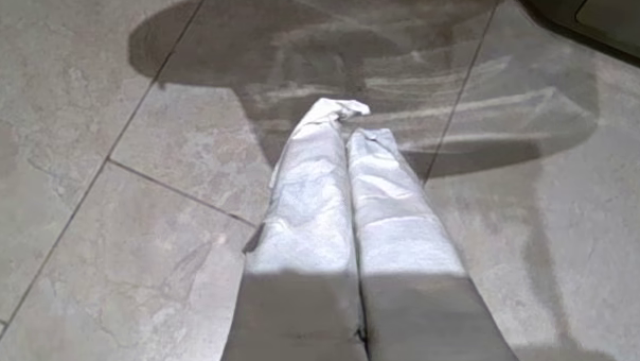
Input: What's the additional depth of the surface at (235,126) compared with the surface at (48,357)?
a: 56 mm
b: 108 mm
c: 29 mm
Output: b
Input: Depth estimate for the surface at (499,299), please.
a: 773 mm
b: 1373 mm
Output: a
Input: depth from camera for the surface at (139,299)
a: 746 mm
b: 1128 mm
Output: a
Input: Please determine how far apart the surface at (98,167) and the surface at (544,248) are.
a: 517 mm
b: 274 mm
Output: a
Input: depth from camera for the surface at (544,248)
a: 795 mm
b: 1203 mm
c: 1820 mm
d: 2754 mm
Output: a
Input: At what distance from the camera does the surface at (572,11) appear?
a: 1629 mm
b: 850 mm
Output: b
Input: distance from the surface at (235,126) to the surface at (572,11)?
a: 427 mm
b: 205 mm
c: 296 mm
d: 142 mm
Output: a
